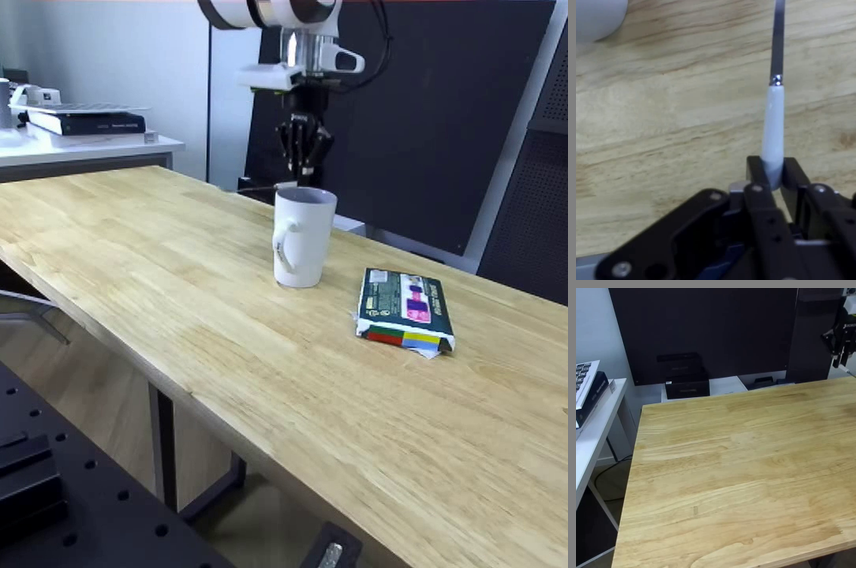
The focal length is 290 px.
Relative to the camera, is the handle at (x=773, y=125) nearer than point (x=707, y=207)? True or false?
False.
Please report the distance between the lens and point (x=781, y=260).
The estimated depth of point (x=781, y=260) from the camera is 77 millimeters.
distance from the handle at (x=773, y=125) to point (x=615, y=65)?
As the crow flies, the handle at (x=773, y=125) to point (x=615, y=65) is 156 millimeters.
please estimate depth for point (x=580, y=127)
The camera's distance to point (x=580, y=127) comes out to 271 millimeters.
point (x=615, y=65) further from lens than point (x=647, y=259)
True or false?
True.
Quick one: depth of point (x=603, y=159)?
Point (x=603, y=159) has a depth from the camera of 283 millimeters.
